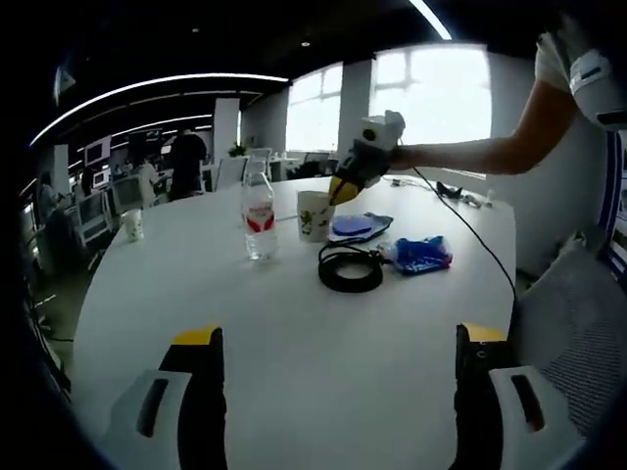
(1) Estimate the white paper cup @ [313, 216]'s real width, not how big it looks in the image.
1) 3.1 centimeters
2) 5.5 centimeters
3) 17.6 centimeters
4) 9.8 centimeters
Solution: 2
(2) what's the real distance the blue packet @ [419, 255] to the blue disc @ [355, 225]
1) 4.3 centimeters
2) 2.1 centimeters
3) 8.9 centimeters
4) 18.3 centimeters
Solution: 4
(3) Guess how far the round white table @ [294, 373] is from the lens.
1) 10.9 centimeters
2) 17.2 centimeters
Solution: 2
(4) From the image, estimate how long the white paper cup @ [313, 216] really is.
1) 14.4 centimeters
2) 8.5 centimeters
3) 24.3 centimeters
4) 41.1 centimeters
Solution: 2
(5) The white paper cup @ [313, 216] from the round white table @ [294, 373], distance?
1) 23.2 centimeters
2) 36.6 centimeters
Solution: 1
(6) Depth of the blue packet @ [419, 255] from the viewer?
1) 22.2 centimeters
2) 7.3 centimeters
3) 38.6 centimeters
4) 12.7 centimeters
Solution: 3
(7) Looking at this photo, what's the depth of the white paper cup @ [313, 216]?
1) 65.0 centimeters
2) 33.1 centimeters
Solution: 2
